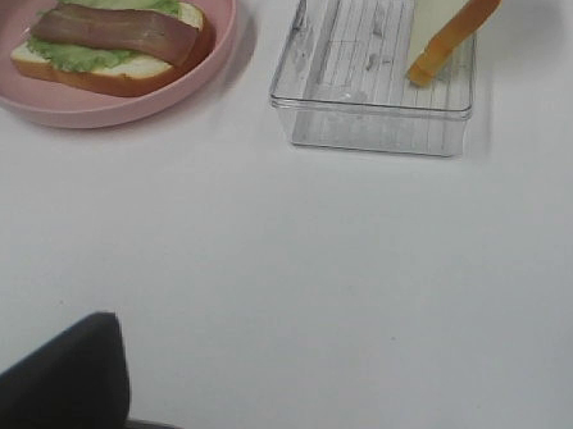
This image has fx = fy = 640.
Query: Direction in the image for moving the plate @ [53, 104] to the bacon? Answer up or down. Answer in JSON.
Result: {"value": "up"}
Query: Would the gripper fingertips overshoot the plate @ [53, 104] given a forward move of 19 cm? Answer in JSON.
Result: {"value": false}
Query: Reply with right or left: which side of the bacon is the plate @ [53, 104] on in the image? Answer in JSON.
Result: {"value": "left"}
